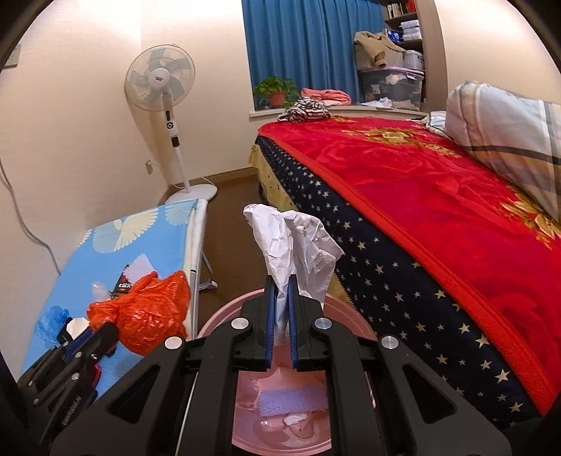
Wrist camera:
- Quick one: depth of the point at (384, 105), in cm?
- 166.0 cm
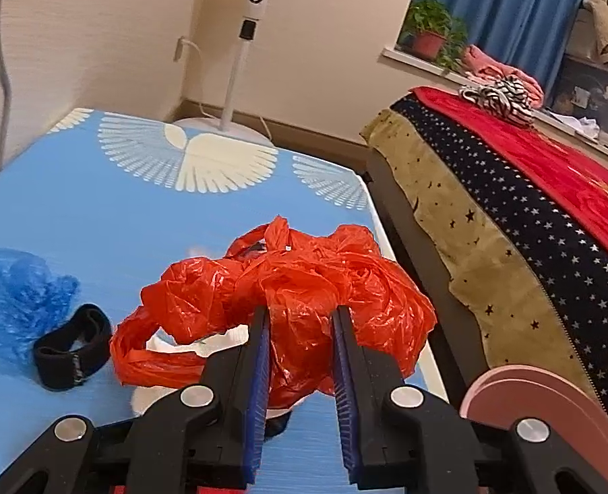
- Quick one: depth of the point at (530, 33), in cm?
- 202.3 cm
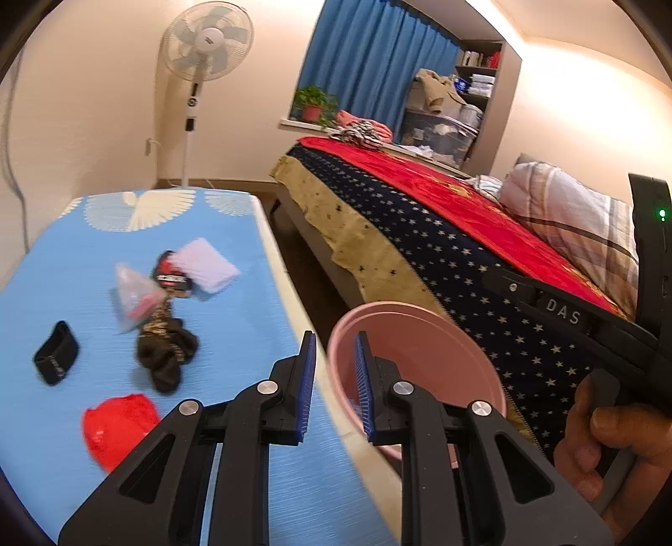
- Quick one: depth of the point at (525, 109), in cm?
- 178.0 cm
